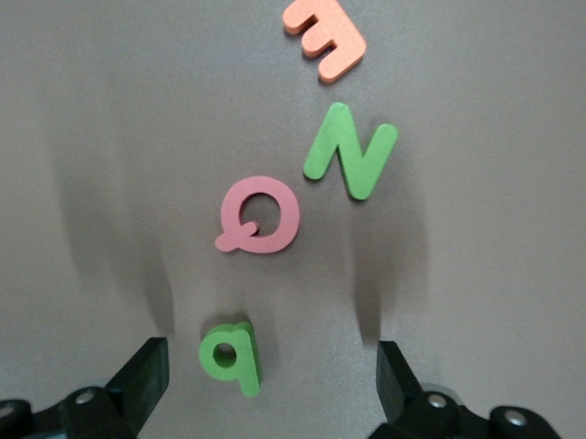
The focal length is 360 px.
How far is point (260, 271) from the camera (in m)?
0.157
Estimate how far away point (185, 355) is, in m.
0.165
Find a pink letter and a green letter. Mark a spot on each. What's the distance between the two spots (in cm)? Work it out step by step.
Pink letter: pixel (239, 235), depth: about 14.7 cm
Green letter: pixel (336, 136), depth: about 14.0 cm
Gap across the image: about 5.6 cm
Depth gap = 14.7 - 14.0 = 0.7 cm
Straight-line distance = sqrt(gap across the image^2 + depth gap^2) = sqrt(5.6^2 + 0.7^2) = 5.6 cm
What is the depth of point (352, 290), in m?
0.157
